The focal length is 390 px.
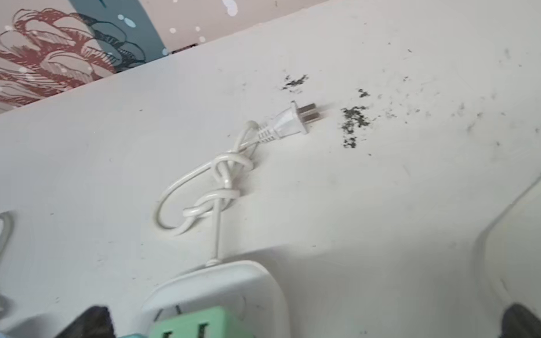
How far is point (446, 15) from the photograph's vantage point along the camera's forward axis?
37.4cm

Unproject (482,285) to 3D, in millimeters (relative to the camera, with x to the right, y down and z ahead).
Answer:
(123, 62, 228)

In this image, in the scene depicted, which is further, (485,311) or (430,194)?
(430,194)

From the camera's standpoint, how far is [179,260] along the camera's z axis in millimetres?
326

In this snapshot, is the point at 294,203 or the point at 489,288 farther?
the point at 294,203

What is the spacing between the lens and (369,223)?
0.279 m

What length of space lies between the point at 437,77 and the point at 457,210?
12.7 centimetres

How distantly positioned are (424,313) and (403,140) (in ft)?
0.408

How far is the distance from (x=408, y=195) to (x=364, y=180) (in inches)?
1.42

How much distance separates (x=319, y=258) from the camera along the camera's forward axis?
27.9 cm

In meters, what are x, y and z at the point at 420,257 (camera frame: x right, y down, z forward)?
(0.096, 0.051, 0.252)

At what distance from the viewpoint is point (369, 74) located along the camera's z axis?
0.368 metres

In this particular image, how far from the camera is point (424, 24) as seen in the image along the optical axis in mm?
379

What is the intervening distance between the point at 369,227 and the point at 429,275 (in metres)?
0.049

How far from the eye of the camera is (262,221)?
0.316 m

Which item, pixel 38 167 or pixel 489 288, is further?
pixel 38 167

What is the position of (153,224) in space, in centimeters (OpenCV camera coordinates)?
(-9.7, 4.1, 35.6)

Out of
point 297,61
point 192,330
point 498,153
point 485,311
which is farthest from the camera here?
point 297,61

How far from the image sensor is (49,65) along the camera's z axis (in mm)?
595

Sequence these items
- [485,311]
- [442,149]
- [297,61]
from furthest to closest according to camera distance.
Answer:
1. [297,61]
2. [442,149]
3. [485,311]

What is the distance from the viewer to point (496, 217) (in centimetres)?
24.6

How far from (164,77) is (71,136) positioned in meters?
0.128

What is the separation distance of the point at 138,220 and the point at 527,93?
1.119 feet
